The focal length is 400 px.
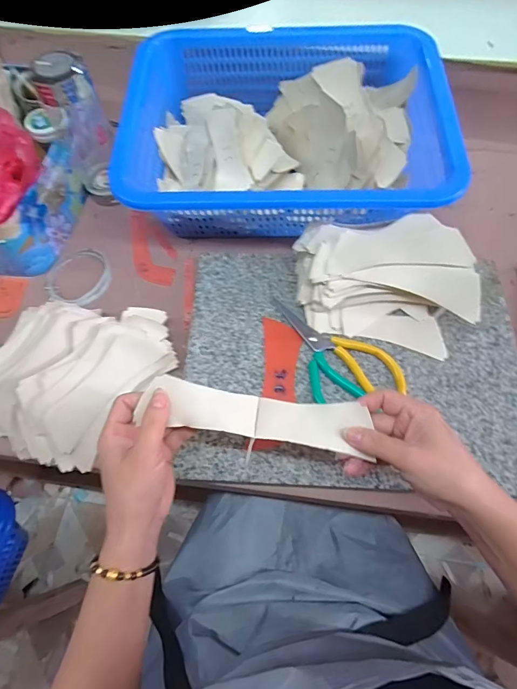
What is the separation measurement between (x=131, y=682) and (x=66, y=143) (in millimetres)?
623

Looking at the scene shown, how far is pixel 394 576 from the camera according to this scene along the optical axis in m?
0.49

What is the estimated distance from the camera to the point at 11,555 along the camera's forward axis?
1.960ft

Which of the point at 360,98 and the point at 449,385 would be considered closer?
the point at 449,385

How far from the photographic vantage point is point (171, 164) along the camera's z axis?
59.8 centimetres

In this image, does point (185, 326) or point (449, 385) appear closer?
point (449, 385)

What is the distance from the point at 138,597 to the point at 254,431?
6.39 inches

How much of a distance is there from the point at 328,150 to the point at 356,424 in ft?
1.38

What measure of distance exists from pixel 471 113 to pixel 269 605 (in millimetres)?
775

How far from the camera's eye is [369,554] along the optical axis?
1.721 feet

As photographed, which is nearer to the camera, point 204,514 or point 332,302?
point 332,302

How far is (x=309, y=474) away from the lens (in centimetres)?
42.5

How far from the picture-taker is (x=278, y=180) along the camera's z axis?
1.892 feet

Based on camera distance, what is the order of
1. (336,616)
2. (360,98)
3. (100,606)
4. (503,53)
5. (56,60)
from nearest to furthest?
(100,606), (336,616), (56,60), (360,98), (503,53)

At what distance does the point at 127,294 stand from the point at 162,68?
1.138ft

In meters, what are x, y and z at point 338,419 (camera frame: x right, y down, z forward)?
(0.071, 0.067, 0.353)

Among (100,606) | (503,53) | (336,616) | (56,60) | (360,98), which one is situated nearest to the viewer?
(100,606)

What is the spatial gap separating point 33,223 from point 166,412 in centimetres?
35.2

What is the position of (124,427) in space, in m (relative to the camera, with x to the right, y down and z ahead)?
(-0.117, 0.072, 0.347)

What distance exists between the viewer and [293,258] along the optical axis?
53.8cm

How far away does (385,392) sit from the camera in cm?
35.4

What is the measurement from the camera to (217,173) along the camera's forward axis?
1.805 ft

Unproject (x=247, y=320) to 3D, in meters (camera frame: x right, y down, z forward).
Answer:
(-0.014, -0.030, 0.506)
